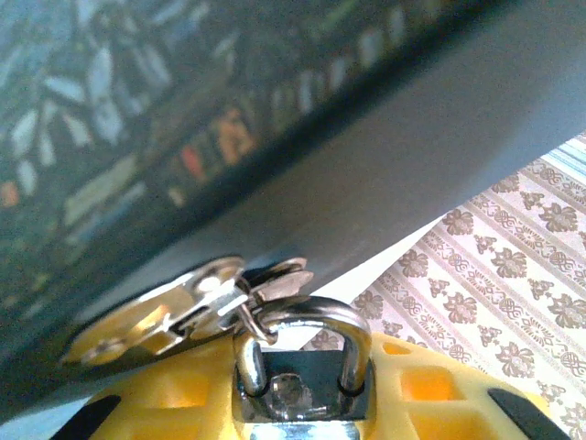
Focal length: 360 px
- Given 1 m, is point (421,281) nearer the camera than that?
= yes
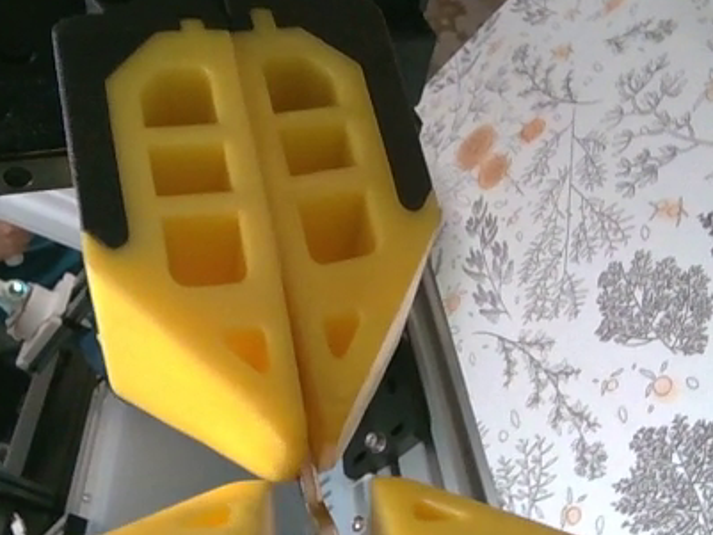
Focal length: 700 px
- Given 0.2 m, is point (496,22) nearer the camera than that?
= no
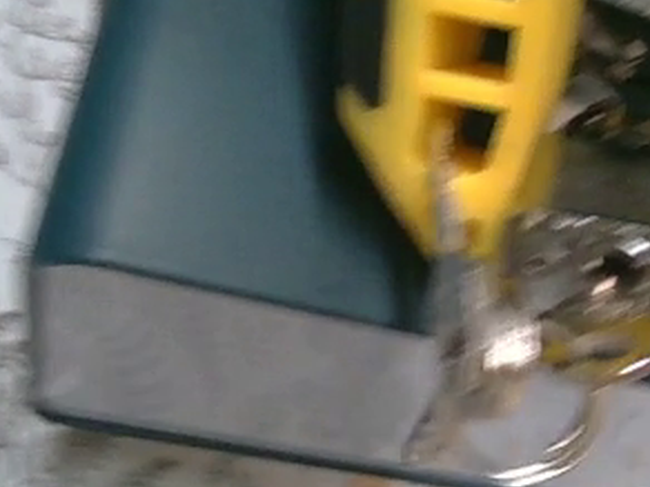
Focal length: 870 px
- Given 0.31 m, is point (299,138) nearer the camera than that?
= yes
